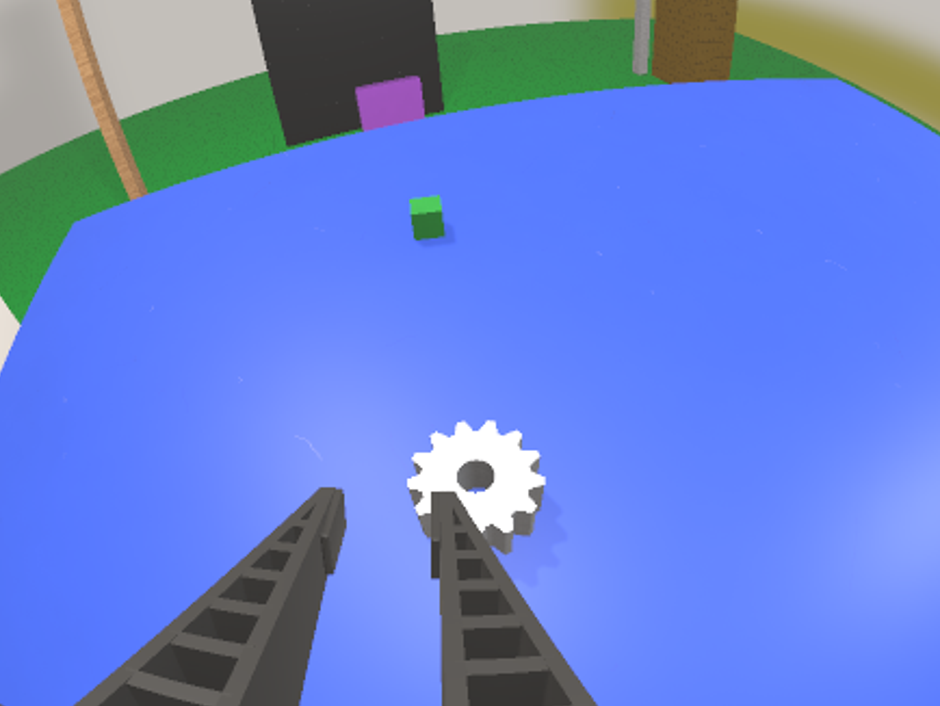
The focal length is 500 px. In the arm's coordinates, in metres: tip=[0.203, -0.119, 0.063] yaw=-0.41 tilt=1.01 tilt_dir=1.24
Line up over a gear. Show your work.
Gear: at (477, 471)
Where the gripper would land if it went straight down: (431, 599)
Error right in the image ≈ 0.019 m
Error up in the image ≈ 0.046 m
Image right, in the arm's axes = (cos(yaw), sin(yaw)) = (cos(-0.41), sin(-0.41)) = (0.917, -0.399)
Image up, in the arm's axes = (-sin(yaw), cos(yaw)) = (0.399, 0.917)
Move = error right × image right + error up × image up = 0.019 × (0.917, -0.399) + 0.046 × (0.399, 0.917) = (0.036, 0.035) m
New position = tip + move = (0.203, -0.119) + (0.036, 0.035) = (0.239, -0.084) m
Distance to move = √(0.036² + 0.035²) = 0.050 m
Lined up to begin with (within 0.02 m)? 0.050 ≥ 0.02, so no
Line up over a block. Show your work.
Block: at (427, 217)
Where the gripper would land if it went straight down: (431, 599)
Error right in the image ≈ -0.004 m
Error up in the image ≈ 0.224 m
Image right, in the arm's axes = (cos(yaw), sin(yaw)) = (cos(-0.41), sin(-0.41)) = (0.917, -0.399)
Image up, in the arm's axes = (-sin(yaw), cos(yaw)) = (0.399, 0.917)
Move = error right × image right + error up × image up = -0.004 × (0.917, -0.399) + 0.224 × (0.399, 0.917) = (0.086, 0.207) m
New position = tip + move = (0.203, -0.119) + (0.086, 0.207) = (0.289, 0.088) m
Distance to move = √(0.086² + 0.207²) = 0.224 m
Lined up to begin with (within 0.02 m)? 0.224 ≥ 0.02, so no
